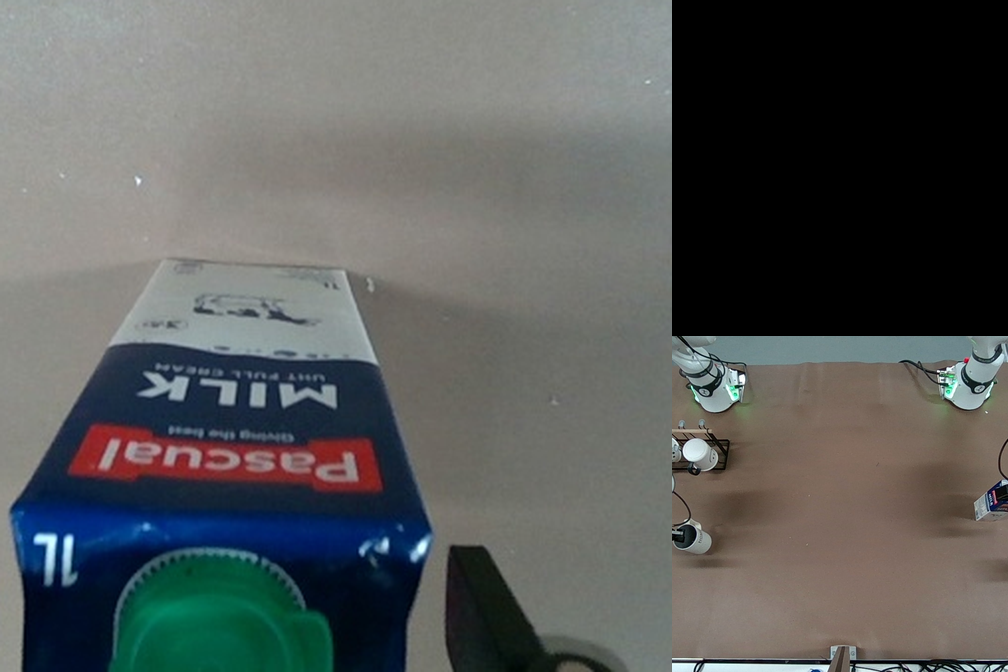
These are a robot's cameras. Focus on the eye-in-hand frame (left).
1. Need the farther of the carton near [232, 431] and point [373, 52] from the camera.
Looking at the carton near [232, 431] and point [373, 52], the one further back is point [373, 52].
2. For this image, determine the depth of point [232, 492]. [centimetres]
Relative to the camera, point [232, 492] sits at a depth of 13.8 cm.
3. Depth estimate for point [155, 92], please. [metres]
The range from the camera to point [155, 92] is 0.284 m.
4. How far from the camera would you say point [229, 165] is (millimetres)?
The distance from the camera to point [229, 165] is 296 mm.
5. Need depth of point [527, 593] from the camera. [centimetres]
The estimated depth of point [527, 593] from the camera is 37.1 cm.
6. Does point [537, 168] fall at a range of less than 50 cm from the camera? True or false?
true
